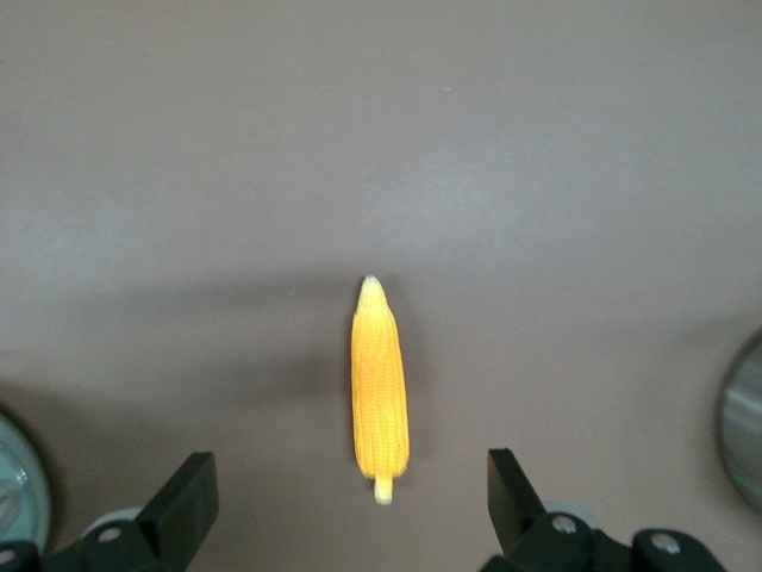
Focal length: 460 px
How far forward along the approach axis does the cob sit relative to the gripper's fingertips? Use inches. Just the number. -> 8.7
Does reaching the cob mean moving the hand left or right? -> right
